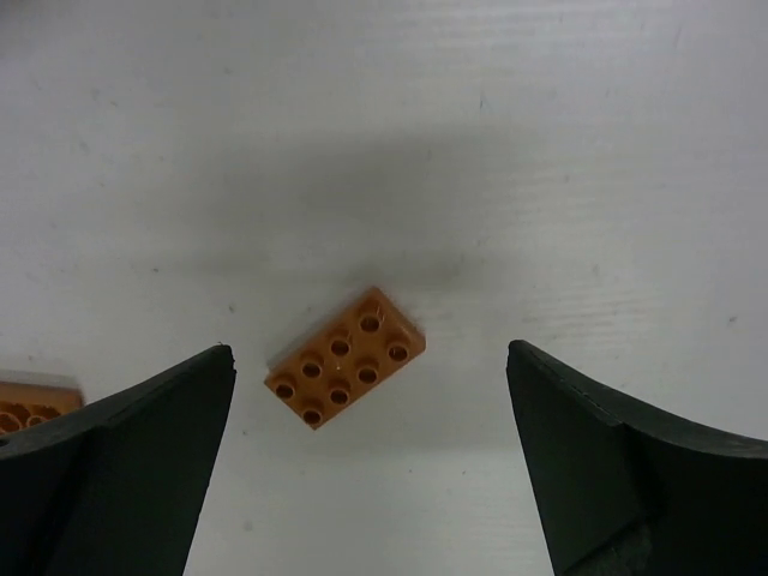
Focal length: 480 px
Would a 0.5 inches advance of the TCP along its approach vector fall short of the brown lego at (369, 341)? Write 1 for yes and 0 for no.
1

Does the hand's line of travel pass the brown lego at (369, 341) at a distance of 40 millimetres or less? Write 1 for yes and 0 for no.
1

